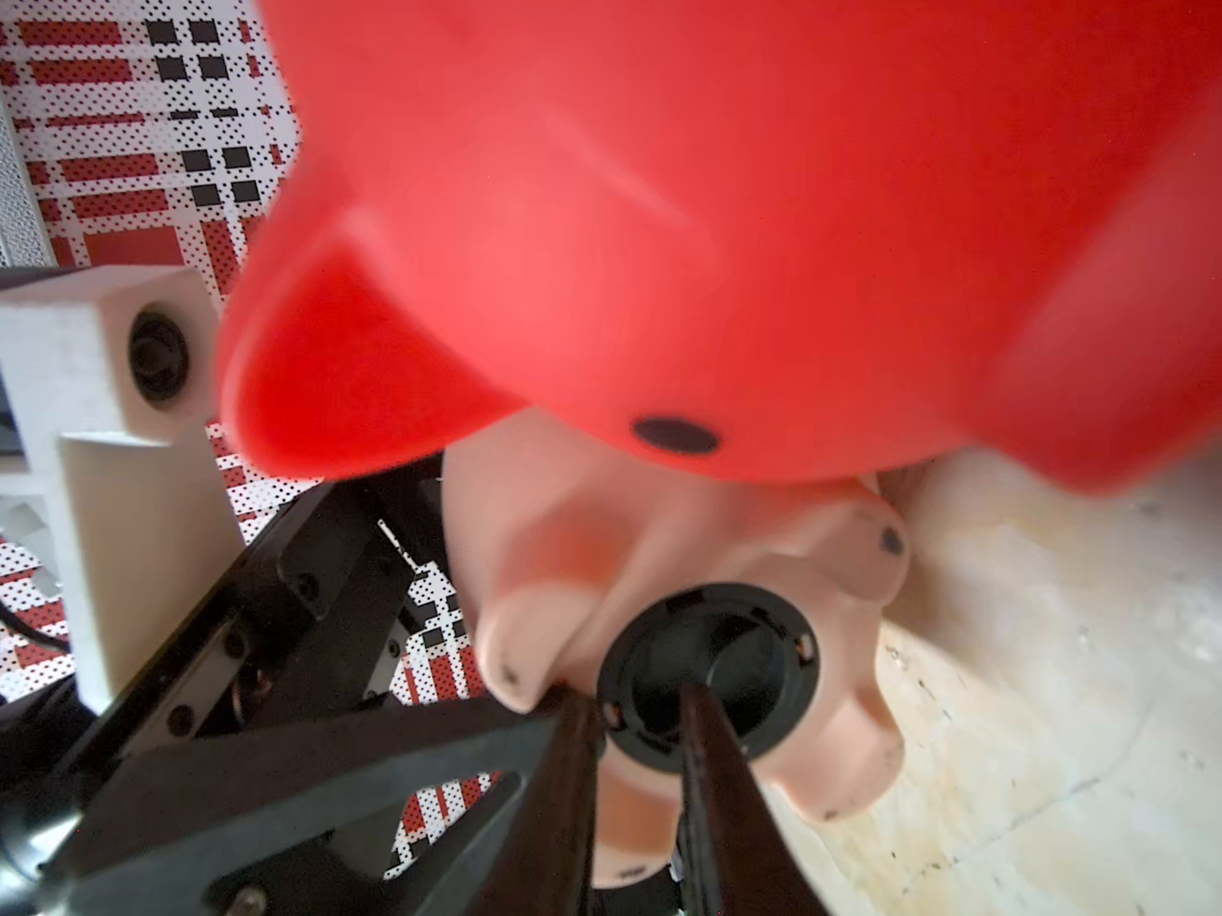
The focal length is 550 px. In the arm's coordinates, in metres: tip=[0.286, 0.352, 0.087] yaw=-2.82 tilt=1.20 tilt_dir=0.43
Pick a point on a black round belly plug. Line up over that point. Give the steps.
Black round belly plug: at (728, 669)
Where the gripper would land: (809, 665)
Gap right in the image ≈ -0.006 m
Gap up in the image ≈ -0.002 m
Image right, in the arm's axes = (cos(yaw), sin(yaw)) = (cos(-2.82), sin(-2.82)) = (-0.949, -0.316)
Image up, in the arm's axes = (-sin(yaw), cos(yaw)) = (0.316, -0.949)
Move = gap right × image right + gap up × image up = -0.006 × (-0.949, -0.316) + (-0.002) × (0.316, -0.949) = (0.005, 0.004) m
New position = tip + move = (0.286, 0.352) + (0.005, 0.004) = (0.291, 0.356) m
Distance to move = √(0.005² + 0.004²) = 0.006 m
Lined up before moving (within 0.02 m)? 0.006 < 0.02, so yes
